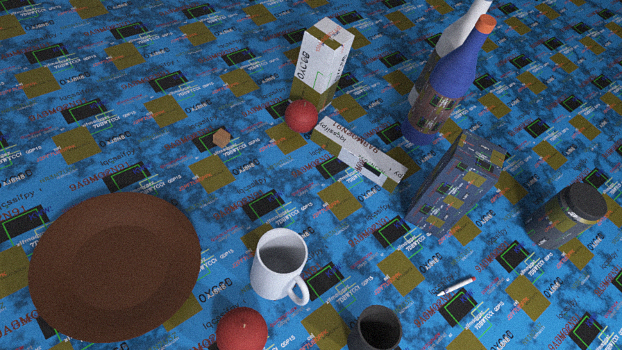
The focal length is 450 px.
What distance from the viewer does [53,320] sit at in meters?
0.617

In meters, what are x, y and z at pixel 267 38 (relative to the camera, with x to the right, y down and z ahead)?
(-0.104, -0.326, 1.064)

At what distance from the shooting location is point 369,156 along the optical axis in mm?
876

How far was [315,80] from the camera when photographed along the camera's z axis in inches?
34.41

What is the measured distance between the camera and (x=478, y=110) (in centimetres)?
107.8

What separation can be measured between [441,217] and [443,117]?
218 millimetres

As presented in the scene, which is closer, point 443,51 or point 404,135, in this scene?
point 443,51

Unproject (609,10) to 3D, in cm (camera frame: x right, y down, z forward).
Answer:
(99.8, -55.0, 149.3)

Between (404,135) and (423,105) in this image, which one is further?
(404,135)

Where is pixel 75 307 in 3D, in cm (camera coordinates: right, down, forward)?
(-34.0, 19.2, 64.3)

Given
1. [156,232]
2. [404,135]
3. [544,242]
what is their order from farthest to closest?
[404,135]
[544,242]
[156,232]

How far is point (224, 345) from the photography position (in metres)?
0.614

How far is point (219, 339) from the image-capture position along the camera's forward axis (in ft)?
2.040

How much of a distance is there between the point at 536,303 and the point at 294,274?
477 mm

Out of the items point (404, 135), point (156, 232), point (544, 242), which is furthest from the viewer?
point (404, 135)

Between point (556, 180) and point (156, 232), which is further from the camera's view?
point (556, 180)

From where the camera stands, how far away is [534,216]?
87.9 cm

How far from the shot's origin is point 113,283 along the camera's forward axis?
0.677m

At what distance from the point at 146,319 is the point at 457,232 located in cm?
57.5

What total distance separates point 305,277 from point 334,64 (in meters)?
0.395

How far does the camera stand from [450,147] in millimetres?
761

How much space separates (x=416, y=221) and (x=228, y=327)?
0.406m

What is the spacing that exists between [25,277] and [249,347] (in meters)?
0.352
